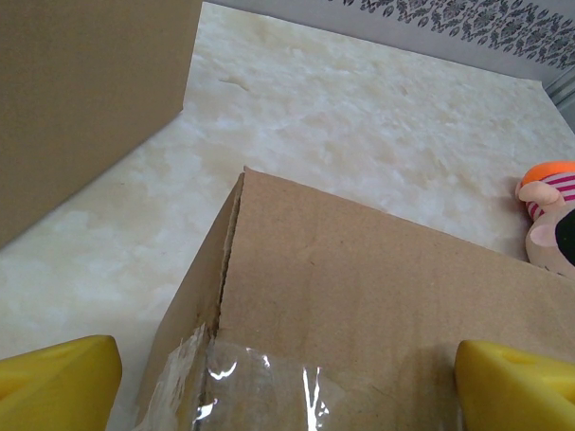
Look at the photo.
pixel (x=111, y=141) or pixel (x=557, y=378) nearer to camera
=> Pixel (x=557, y=378)
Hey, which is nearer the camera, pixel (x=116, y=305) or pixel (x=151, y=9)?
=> Pixel (x=151, y=9)
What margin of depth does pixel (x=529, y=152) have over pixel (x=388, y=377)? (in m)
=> Approx. 0.443 m
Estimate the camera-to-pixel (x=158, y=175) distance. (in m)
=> Approx. 0.269 m
